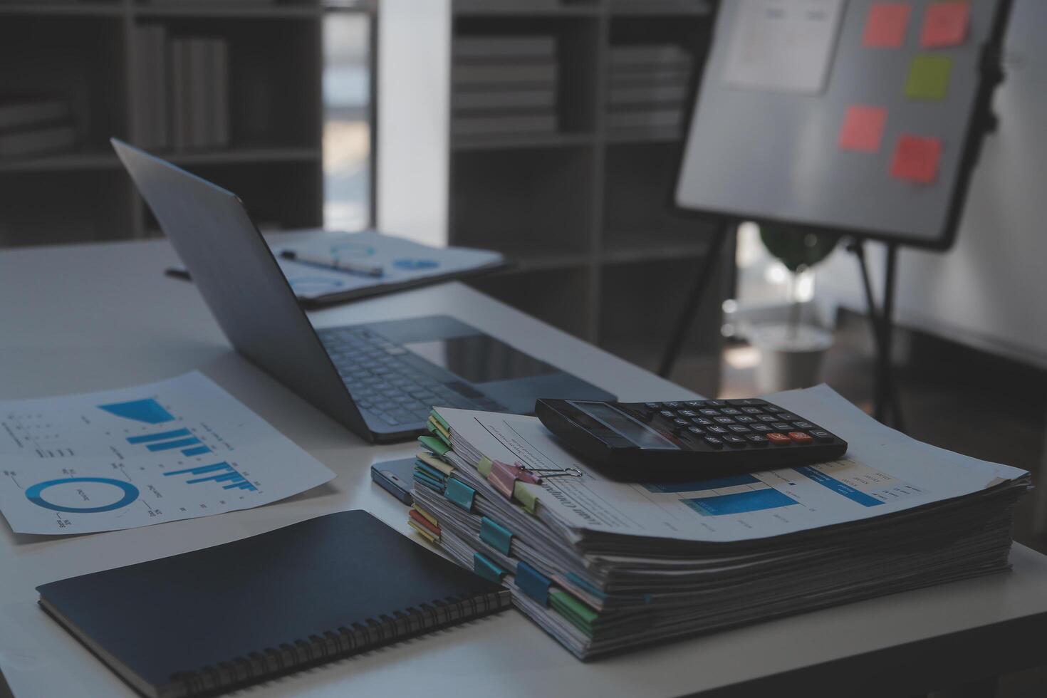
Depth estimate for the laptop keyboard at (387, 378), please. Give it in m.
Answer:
Somewhere near 1.158 m.
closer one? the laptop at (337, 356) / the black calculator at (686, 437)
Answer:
the black calculator
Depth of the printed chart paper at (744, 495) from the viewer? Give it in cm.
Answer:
I'd estimate 86.8 cm.
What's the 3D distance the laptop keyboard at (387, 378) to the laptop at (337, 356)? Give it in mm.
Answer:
I'd say 63 mm.
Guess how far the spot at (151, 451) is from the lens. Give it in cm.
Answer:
Close to 101.7 cm.
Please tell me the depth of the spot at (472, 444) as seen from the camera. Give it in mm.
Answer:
It's roughly 875 mm from the lens.
